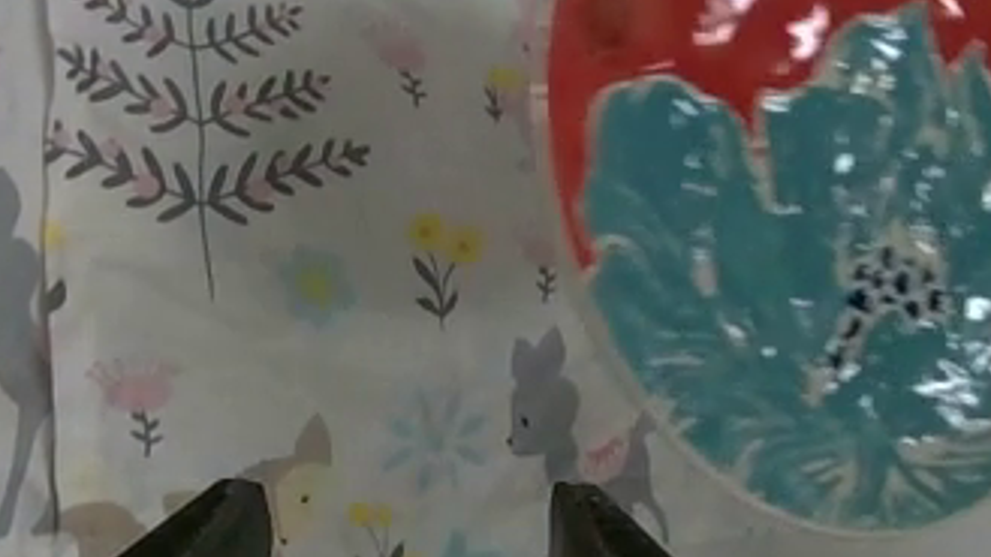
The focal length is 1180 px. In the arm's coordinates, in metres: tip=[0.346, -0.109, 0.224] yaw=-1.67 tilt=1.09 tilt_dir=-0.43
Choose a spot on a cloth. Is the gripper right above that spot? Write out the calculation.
Cloth: pixel (7, 34)
Where the gripper would land: (33, 506)
Gap right in the picture ≈ -0.013 m
Gap up in the picture ≈ 0.131 m
Picture right, in the arm's axes = (cos(yaw), sin(yaw)) = (cos(-1.67), sin(-1.67)) = (-0.099, -0.995)
Picture up, in the arm's axes = (-sin(yaw), cos(yaw)) = (0.995, -0.099)
Move = gap right × picture right + gap up × picture up = -0.013 × (-0.099, -0.995) + 0.131 × (0.995, -0.099) = (0.132, 0.000) m
Goal = tip + move = (0.346, -0.109) + (0.132, 0.000) = (0.478, -0.109) m
Distance to move = √(0.132² + 0.000²) = 0.132 m
Lined up (within 0.02 m)? 0.132 ≥ 0.02, so no
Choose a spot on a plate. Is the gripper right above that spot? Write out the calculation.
Plate: pixel (850, 94)
Where the gripper would land: (33, 506)
Gap right in the picture ≈ 0.178 m
Gap up in the picture ≈ 0.107 m
Picture right, in the arm's axes = (cos(yaw), sin(yaw)) = (cos(-1.67), sin(-1.67)) = (-0.099, -0.995)
Picture up, in the arm's axes = (-sin(yaw), cos(yaw)) = (0.995, -0.099)
Move = gap right × picture right + gap up × picture up = 0.178 × (-0.099, -0.995) + 0.107 × (0.995, -0.099) = (0.089, -0.188) m
Goal = tip + move = (0.346, -0.109) + (0.089, -0.188) = (0.435, -0.297) m
Distance to move = √(0.089² + (-0.188)²) = 0.208 m
Lined up (within 0.02 m)? 0.208 ≥ 0.02, so no
